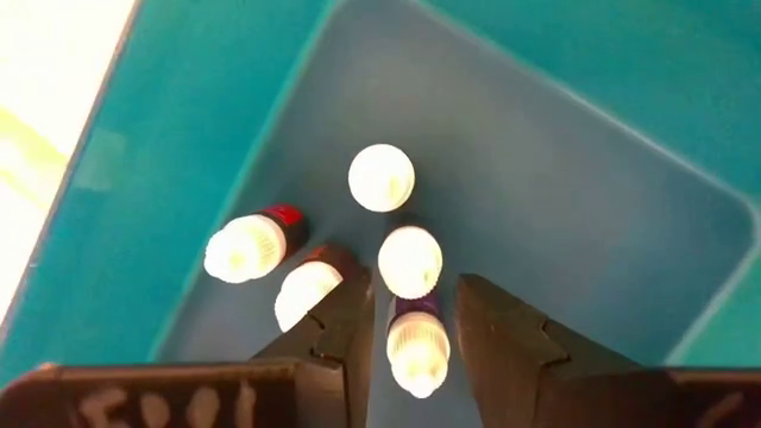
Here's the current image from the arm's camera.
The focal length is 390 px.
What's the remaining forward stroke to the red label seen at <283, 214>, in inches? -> approx. 0.8 in
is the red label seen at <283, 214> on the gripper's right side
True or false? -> false
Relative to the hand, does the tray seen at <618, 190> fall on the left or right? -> right
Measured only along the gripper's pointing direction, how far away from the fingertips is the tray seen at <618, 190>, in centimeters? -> approx. 3.0 cm
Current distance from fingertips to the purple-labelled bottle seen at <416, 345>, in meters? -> approx. 0.017 m
